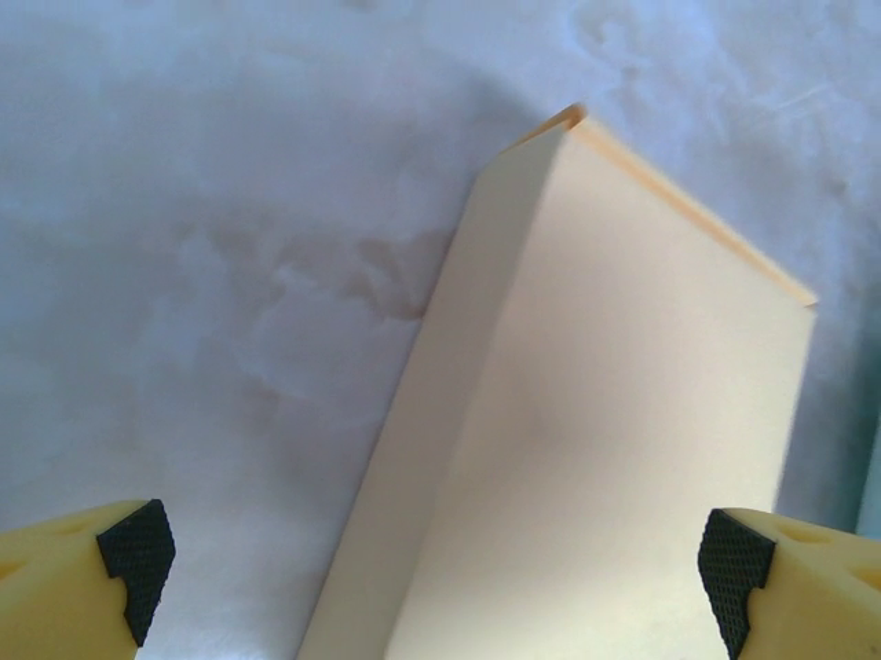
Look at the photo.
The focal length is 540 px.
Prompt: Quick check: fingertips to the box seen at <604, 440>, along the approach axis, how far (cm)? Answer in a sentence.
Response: The forward offset of the box seen at <604, 440> from the gripper's fingertips along the approach axis is 3.1 centimetres.

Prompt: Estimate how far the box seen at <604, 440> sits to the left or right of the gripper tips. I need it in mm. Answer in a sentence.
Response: For the fingers to line up with the box seen at <604, 440>, the hand should shift 38 millimetres right.

